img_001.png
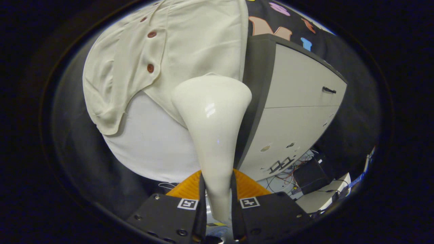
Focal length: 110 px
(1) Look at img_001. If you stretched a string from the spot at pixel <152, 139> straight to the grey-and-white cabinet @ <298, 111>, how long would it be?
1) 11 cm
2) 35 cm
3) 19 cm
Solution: 2
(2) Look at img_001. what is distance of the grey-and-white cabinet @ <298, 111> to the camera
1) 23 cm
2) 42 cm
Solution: 1
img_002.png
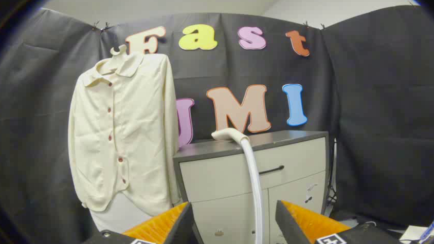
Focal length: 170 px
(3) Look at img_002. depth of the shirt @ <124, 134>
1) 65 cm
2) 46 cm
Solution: 2
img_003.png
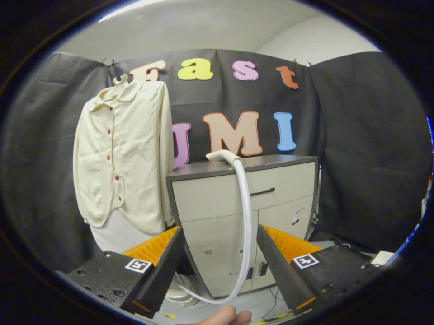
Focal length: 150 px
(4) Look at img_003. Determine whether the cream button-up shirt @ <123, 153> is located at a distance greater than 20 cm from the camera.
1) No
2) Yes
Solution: 2
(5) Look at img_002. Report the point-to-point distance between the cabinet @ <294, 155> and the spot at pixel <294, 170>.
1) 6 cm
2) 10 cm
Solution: 1
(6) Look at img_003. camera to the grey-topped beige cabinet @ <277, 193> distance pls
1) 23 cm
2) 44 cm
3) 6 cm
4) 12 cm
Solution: 2
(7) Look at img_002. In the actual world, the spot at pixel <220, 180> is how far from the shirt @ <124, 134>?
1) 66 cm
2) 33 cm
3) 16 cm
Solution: 2
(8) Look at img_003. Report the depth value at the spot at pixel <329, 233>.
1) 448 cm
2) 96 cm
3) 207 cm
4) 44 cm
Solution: 2
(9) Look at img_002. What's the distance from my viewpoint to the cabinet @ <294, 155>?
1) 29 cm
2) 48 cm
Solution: 2
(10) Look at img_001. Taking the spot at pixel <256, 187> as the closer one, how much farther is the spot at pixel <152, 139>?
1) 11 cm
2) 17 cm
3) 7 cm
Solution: 1
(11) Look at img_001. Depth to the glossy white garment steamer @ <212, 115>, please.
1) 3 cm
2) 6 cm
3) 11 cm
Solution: 3
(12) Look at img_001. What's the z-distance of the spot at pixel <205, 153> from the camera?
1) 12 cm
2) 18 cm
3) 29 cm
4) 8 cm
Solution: 1
